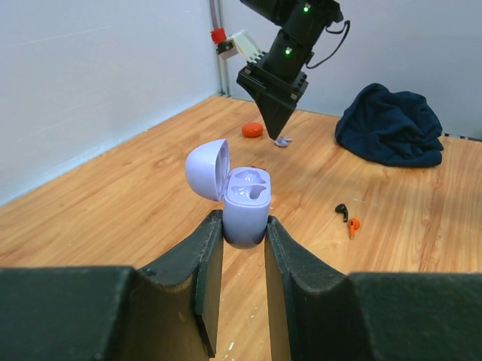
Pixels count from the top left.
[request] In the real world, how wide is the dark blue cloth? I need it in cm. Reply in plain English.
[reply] The dark blue cloth has a width of 18.0 cm.
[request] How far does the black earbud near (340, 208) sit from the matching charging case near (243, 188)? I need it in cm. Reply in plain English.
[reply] A straight line from the matching charging case near (243, 188) to the black earbud near (340, 208) would be 34.6 cm long.
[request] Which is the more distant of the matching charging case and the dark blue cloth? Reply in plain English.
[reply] Of the matching charging case and the dark blue cloth, the one with the larger depth is the dark blue cloth.
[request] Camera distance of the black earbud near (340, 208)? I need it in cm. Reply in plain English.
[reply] Seen from the camera, the black earbud near (340, 208) lies at a depth of 44.2 cm.
